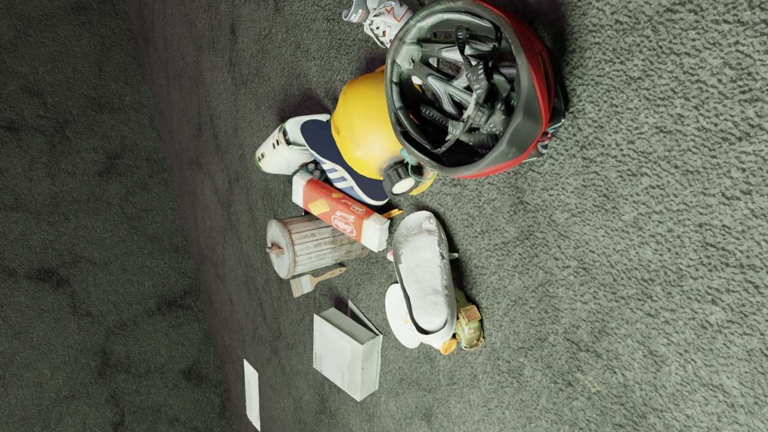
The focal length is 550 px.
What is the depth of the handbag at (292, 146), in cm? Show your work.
Edge pixels: (256, 164), (330, 115)
Real size across the view ≈ 20.8 cm
Size in the image = sqrt((330 - 256)^2 + (164 - 115)^2) = 89 px
Distance from the camera = focal length * real size / size in the image = 550 * 20.8 / 89 = 128.5 cm
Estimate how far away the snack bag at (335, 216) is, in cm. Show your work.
Edge pixels: (292, 182), (387, 239)
Real size across the view ≈ 22.3 cm
Size in the image = sqrt((387 - 292)^2 + (239 - 182)^2) = 111 px
Distance from the camera = focal length * real size / size in the image = 550 * 22.3 / 111 = 110.5 cm
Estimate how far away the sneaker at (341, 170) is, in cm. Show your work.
Edge pixels: (303, 122), (378, 206)
Real size across the view ≈ 23.5 cm
Size in the image = sqrt((378 - 303)^2 + (206 - 122)^2) = 113 px
Distance from the camera = focal length * real size / size in the image = 550 * 23.5 / 113 = 114.4 cm
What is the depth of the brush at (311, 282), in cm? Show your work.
Edge pixels: (291, 287), (346, 268)
Real size across the view ≈ 13.9 cm
Size in the image = sqrt((346 - 291)^2 + (287 - 268)^2) = 58 px
Distance from the camera = focal length * real size / size in the image = 550 * 13.9 / 58 = 131.8 cm
